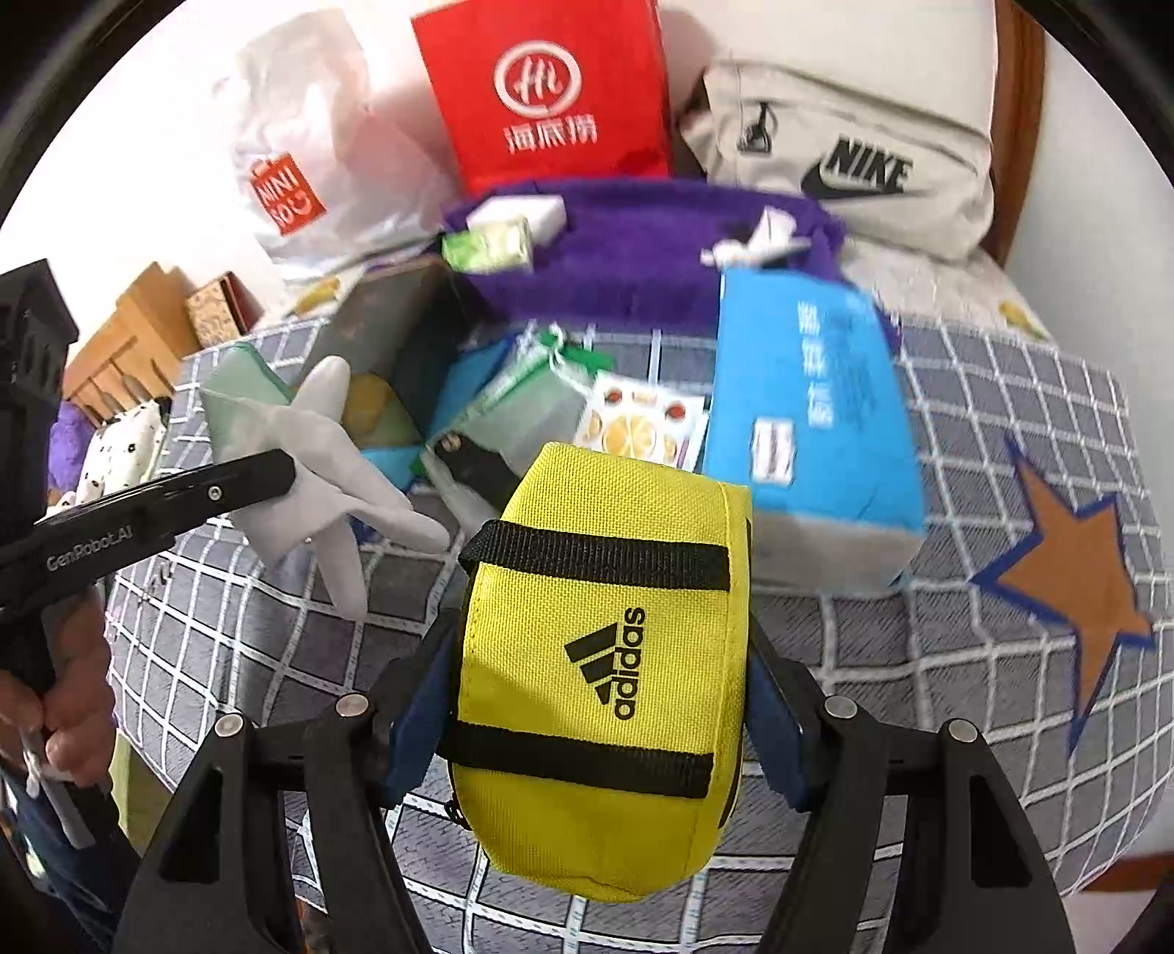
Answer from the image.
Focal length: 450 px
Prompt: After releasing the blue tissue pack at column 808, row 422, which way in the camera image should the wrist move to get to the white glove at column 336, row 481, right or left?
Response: left

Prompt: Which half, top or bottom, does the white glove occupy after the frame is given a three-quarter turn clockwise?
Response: bottom

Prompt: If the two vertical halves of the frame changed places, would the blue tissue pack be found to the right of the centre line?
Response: no

